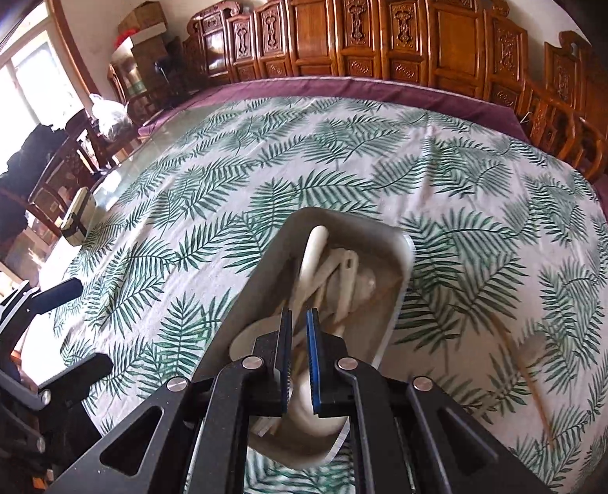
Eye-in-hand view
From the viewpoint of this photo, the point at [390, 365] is 187 mm away.
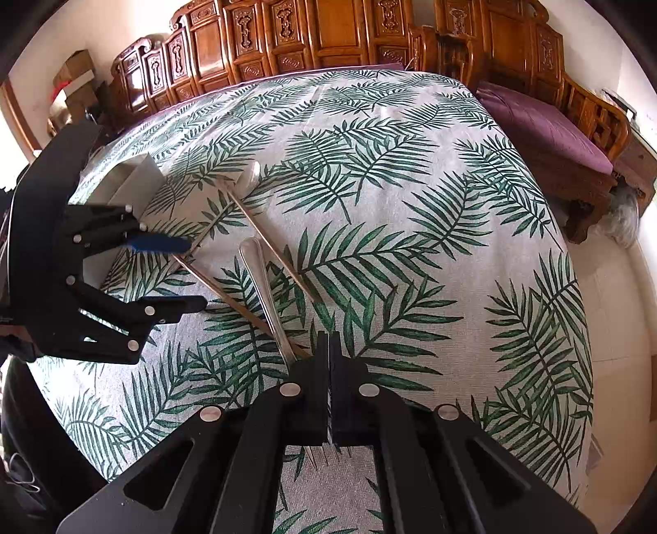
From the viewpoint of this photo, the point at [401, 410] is 68 mm away.
